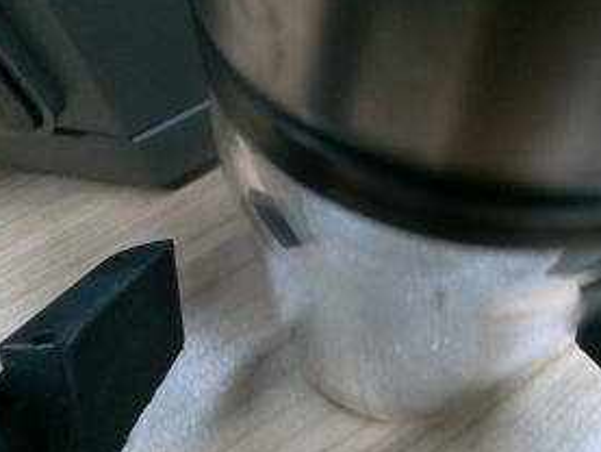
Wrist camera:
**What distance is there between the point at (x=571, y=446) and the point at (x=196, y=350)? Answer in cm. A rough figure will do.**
Looks like 8 cm.

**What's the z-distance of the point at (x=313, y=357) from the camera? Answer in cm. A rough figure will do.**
Approximately 10 cm.

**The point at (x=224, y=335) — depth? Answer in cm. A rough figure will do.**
The point at (x=224, y=335) sits about 11 cm away.

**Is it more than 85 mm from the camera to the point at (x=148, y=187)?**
yes

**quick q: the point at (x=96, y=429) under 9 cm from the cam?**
yes

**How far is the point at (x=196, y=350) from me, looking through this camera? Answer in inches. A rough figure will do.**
About 4 in from the camera.

